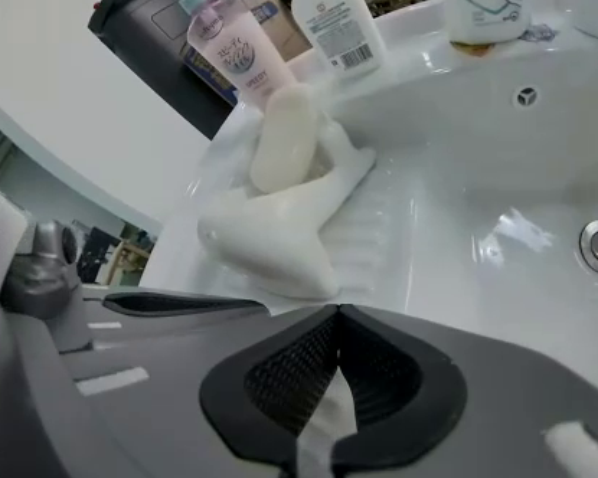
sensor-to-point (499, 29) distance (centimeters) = 7.3
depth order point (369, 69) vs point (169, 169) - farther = point (169, 169)
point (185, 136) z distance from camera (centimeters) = 47.5
